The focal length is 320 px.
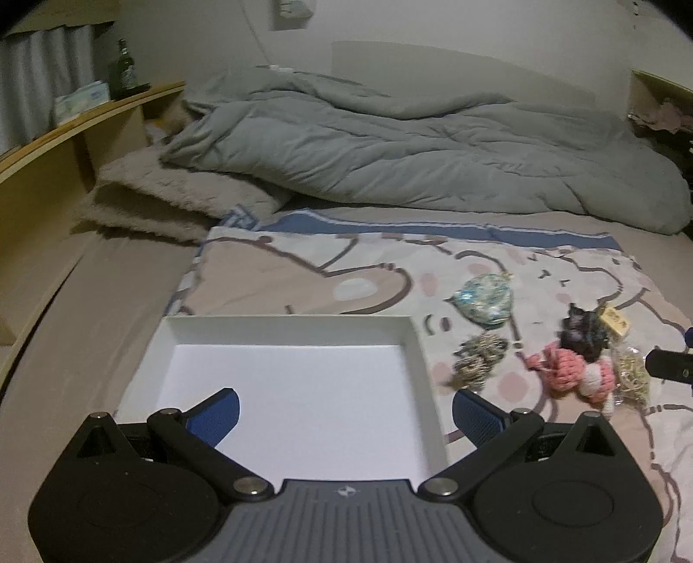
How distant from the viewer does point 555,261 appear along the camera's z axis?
1.743 ft

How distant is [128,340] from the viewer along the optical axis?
15.93 inches

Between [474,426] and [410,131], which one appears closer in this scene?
[474,426]

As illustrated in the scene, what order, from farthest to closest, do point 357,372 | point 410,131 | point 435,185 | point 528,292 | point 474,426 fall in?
1. point 410,131
2. point 435,185
3. point 528,292
4. point 357,372
5. point 474,426

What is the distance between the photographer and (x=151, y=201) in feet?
1.84

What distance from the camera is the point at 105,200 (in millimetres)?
547

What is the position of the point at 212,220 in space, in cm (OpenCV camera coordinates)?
(-26.5, -19.0, 58.3)

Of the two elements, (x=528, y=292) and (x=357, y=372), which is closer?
(x=357, y=372)

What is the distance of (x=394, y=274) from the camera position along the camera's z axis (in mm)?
493

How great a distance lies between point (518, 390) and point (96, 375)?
1.841ft

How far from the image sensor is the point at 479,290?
0.44 m

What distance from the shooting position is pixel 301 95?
0.72m

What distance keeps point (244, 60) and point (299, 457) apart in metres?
1.22

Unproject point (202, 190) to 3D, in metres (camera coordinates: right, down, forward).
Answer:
(-0.282, -0.247, 0.556)

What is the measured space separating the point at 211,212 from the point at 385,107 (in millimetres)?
610

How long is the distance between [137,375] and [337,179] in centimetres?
53.8

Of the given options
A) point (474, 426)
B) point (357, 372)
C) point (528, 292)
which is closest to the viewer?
point (474, 426)

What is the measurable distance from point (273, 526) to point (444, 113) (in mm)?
1102

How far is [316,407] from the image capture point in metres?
0.34

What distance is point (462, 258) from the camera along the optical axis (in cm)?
52.2

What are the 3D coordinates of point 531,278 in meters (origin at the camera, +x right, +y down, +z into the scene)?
(0.323, -0.066, 0.497)

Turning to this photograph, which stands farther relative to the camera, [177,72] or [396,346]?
[177,72]

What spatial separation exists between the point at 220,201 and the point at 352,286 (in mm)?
325
